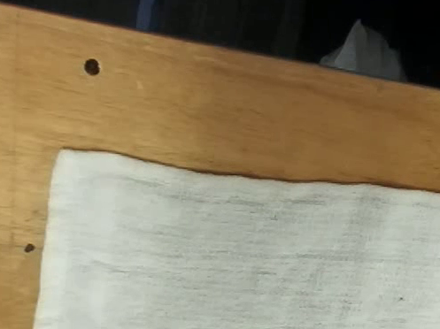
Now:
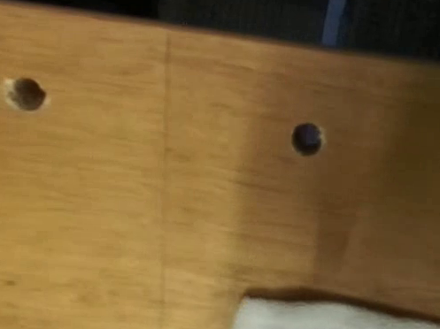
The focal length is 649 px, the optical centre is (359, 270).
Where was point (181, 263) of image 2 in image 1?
[25, 131]
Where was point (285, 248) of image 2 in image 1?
[83, 123]
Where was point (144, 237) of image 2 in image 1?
[4, 115]
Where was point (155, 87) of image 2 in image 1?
[10, 37]
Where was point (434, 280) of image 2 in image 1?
[162, 143]
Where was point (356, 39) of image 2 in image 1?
[167, 22]
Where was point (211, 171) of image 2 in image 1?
[41, 81]
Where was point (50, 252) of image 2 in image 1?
out of view
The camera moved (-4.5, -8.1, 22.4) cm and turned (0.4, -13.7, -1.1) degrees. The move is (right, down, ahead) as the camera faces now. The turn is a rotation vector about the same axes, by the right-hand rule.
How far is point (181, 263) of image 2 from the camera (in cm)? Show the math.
Same point in image 1: (25, 131)
Lens distortion: small
Without the rotation = (25, 131) rotated by (-0.4, 13.7, 1.1) degrees = (205, 143)
Shift in y = 143 - 263 = -120 px
Pixels from centre = 143 - 270 = -127 px
Depth = (focal length * move down - pixels from centre * move ahead) / shift = (649 * (-8.1) - (-127) * 22.4) / (-120) = (-5256.9 - (-2844.8)) / (-120) = -2412.1 / (-120) = 20.1 cm
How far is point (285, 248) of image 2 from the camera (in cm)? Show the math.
Same point in image 1: (83, 123)
Lens distortion: small
Without the rotation = (83, 123) rotated by (-0.4, 13.7, 1.1) degrees = (255, 134)
Shift in y = 134 - 248 = -114 px
Pixels from centre = 134 - 270 = -136 px
Depth = (focal length * move down - pixels from centre * move ahead) / shift = (649 * (-8.1) - (-136) * 22.4) / (-114) = (-5256.9 - (-3046.4)) / (-114) = -2210.5 / (-114) = 19.4 cm
